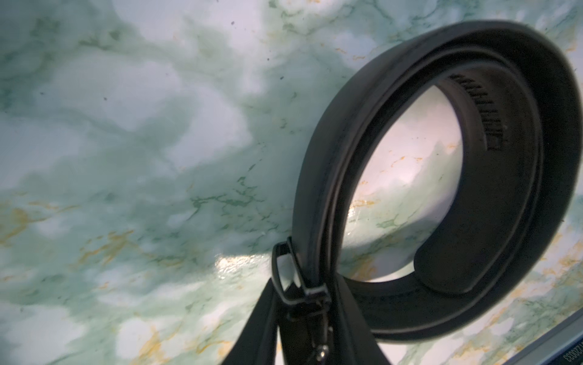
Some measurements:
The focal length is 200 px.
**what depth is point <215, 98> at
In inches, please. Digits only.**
3.4

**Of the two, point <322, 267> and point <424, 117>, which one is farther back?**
point <424, 117>

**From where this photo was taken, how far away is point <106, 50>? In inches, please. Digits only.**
2.9

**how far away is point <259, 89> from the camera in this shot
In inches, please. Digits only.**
3.6

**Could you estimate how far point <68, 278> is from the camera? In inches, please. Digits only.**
3.5

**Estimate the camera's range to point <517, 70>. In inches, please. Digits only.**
3.3

